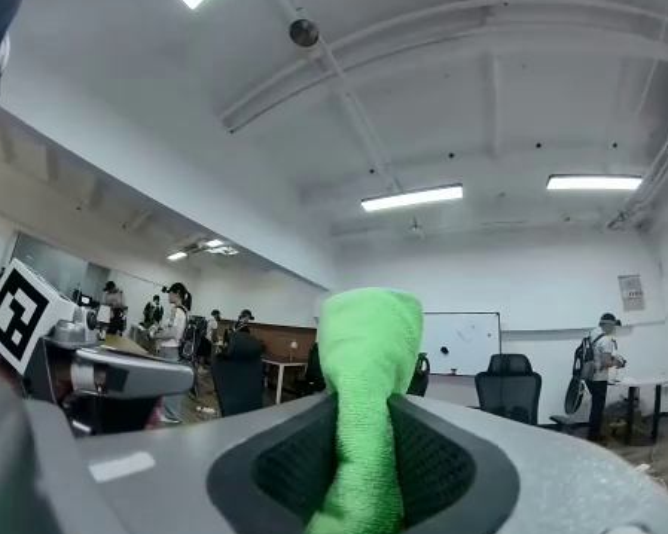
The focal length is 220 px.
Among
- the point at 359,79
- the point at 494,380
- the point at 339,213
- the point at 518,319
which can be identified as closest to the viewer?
the point at 494,380

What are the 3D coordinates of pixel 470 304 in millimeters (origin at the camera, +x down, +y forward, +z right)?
(529, 2864, 1985)

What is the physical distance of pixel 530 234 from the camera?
2.68 meters

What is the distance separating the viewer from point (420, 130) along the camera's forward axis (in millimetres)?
2162

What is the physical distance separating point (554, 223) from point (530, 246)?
0.61m

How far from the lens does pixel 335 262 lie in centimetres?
421.8

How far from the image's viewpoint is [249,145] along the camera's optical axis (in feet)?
8.68

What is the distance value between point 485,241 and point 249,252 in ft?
11.25

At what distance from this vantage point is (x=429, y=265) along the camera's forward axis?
341.3 centimetres

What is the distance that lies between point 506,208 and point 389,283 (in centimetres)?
219.8

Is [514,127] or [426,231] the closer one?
[514,127]

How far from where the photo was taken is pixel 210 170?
7.353ft

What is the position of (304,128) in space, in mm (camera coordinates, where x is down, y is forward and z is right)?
(-1611, 2449, -380)

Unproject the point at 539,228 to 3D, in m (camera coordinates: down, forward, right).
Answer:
(-0.674, 2.630, 3.151)

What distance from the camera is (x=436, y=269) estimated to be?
332.3 centimetres

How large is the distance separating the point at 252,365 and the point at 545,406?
3.54 m

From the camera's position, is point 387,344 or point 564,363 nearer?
point 387,344

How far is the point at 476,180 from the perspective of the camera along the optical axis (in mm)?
2481

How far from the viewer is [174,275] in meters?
5.65

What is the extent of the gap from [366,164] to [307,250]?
5.129ft

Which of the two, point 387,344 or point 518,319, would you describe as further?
point 518,319

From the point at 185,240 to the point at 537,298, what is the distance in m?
6.87

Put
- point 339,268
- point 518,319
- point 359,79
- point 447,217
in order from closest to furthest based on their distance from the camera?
point 359,79 < point 518,319 < point 447,217 < point 339,268
